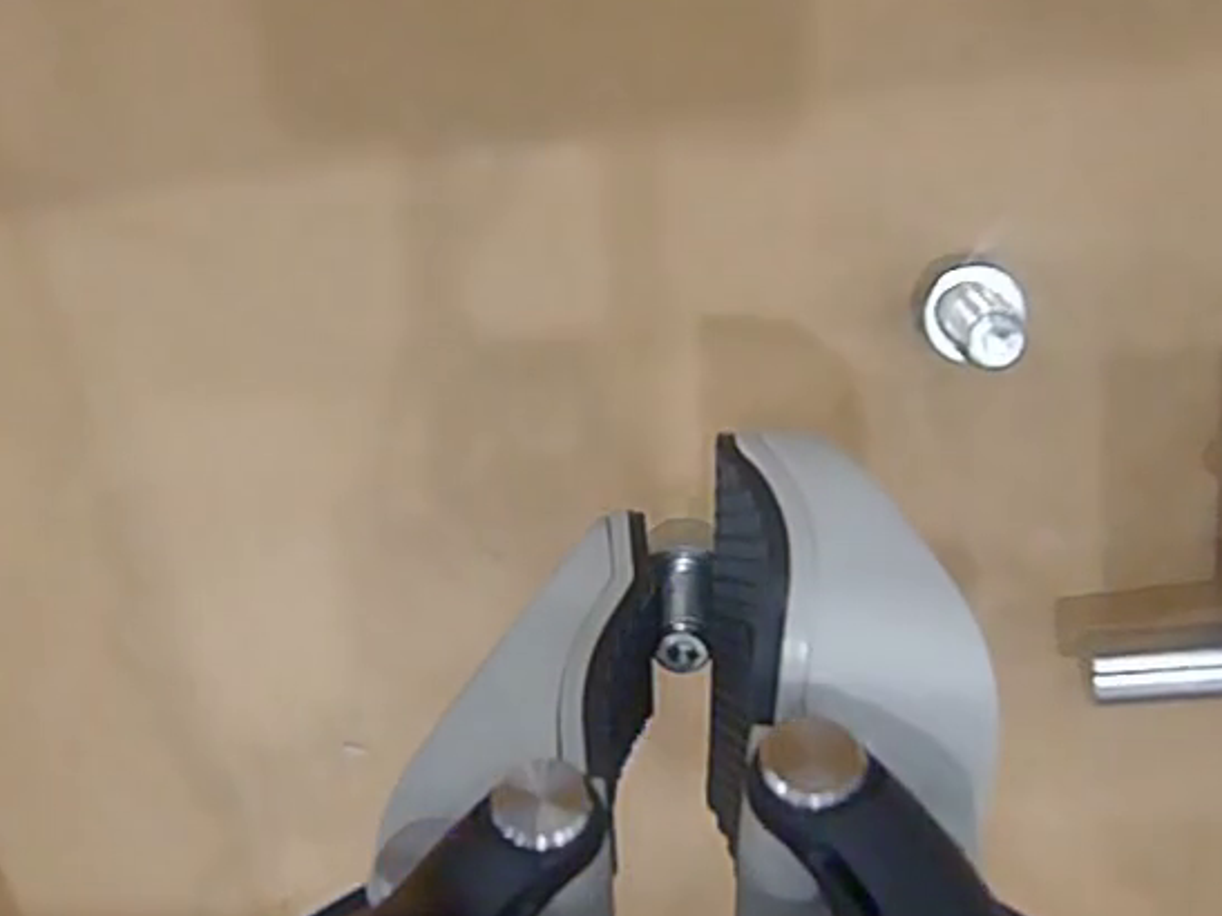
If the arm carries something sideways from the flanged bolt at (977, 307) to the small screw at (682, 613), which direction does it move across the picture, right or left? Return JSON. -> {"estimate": "left"}
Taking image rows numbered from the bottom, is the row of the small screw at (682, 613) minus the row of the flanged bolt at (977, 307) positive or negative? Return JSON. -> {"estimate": "negative"}
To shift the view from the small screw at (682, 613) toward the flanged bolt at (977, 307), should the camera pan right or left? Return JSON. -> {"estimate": "right"}
